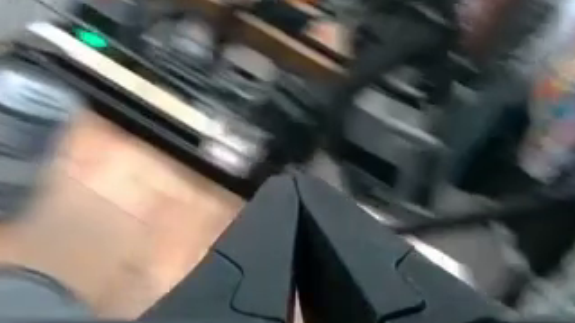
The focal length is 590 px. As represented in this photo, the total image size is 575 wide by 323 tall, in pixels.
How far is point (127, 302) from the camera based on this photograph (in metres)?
0.506

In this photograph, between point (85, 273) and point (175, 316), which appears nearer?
point (175, 316)

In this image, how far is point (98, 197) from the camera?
1.978ft

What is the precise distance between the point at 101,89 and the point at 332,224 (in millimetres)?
745

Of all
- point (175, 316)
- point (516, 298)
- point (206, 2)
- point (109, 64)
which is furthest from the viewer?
point (206, 2)

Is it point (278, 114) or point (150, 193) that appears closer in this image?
point (150, 193)

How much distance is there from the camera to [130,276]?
53.6cm

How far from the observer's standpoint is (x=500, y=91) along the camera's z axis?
7.824 feet

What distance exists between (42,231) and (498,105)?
2.218 meters

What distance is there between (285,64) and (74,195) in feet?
3.932

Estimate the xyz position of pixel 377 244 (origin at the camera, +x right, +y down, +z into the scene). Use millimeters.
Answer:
(11, 11, 79)

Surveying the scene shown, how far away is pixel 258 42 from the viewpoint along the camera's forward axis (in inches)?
67.46

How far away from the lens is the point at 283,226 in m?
0.084

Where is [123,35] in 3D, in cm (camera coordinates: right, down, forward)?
(-58.7, -44.9, 201.3)

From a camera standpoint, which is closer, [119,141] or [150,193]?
[150,193]

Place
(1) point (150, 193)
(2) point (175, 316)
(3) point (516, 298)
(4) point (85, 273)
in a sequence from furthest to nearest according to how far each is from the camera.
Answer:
(3) point (516, 298)
(1) point (150, 193)
(4) point (85, 273)
(2) point (175, 316)

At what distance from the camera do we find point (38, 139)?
40.8 centimetres

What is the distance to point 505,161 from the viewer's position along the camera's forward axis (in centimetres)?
250.6

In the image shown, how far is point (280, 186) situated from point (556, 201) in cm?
71.3

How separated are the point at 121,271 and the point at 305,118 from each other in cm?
29.8

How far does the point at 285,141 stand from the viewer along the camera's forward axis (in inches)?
29.29

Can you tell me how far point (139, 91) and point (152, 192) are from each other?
0.750 ft

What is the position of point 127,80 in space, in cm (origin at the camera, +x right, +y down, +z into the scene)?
(-24.1, -12.1, 85.1)
